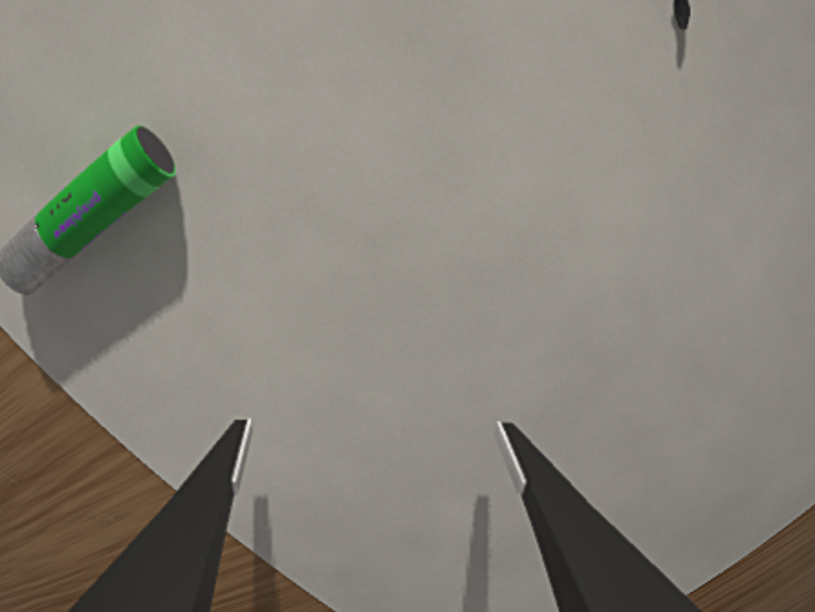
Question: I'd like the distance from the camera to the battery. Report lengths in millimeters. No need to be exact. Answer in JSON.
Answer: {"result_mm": 109}

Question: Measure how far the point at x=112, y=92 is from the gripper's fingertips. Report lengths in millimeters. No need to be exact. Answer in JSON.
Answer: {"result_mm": 103}

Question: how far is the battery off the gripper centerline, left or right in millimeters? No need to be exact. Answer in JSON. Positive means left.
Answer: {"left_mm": 65}

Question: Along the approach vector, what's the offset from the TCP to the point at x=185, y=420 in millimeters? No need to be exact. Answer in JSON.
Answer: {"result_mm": 13}

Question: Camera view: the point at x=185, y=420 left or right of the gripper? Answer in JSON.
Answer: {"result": "left"}

